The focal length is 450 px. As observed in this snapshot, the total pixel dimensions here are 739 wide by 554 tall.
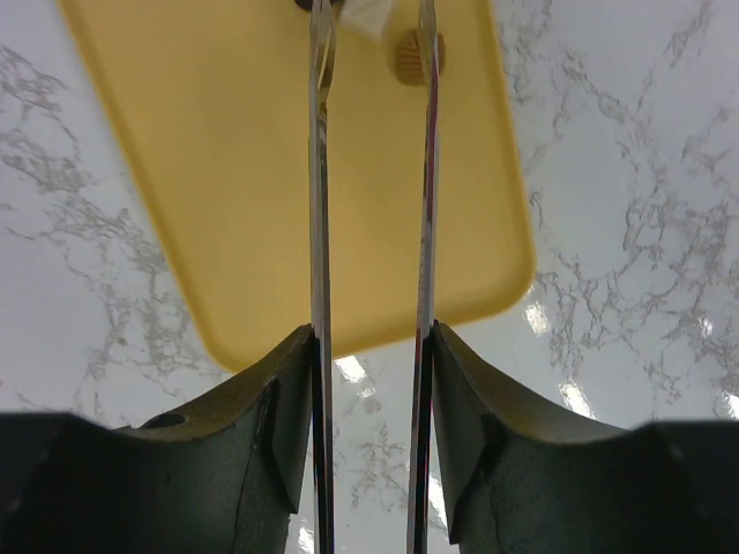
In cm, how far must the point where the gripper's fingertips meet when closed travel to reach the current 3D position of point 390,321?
15.6

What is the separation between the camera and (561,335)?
317 millimetres

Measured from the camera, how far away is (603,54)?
0.868ft

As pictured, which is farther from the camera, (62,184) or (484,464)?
(62,184)

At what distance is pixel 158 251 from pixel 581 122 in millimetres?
275

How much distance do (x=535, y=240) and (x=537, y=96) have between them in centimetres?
8.9

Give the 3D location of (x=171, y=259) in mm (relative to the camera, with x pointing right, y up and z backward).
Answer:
(-126, 12, -277)

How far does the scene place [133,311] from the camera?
29.8 cm

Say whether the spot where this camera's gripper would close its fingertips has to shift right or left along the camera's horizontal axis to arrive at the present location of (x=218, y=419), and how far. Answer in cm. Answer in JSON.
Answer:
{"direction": "left", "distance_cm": 2.4}

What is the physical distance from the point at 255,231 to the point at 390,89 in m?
0.118

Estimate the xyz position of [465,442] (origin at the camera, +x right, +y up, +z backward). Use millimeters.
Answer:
(18, -33, -90)

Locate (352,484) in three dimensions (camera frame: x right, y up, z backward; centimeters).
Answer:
(-1.8, -15.8, -34.7)

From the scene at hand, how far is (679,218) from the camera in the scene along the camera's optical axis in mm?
296

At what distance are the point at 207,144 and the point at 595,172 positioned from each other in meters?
0.239

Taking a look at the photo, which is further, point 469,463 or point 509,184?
point 509,184

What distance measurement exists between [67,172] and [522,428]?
30.3 centimetres

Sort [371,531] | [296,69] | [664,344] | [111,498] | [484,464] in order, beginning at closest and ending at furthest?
1. [111,498]
2. [484,464]
3. [296,69]
4. [664,344]
5. [371,531]

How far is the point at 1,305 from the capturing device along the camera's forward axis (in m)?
0.292

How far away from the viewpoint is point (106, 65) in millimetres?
250

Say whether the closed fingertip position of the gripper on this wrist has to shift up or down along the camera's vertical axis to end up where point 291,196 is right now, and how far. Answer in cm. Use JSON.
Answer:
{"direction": "up", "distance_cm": 6.9}

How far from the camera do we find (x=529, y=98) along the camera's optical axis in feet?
0.885

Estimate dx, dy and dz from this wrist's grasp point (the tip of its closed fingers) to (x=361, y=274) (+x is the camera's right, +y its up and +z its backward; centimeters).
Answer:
(-0.8, 2.2, -14.5)

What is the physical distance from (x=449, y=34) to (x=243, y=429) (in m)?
0.253

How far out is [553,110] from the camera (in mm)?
273

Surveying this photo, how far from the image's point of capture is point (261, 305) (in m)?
0.297

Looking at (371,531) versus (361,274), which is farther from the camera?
(371,531)

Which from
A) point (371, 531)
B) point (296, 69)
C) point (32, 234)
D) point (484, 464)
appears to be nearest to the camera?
point (484, 464)
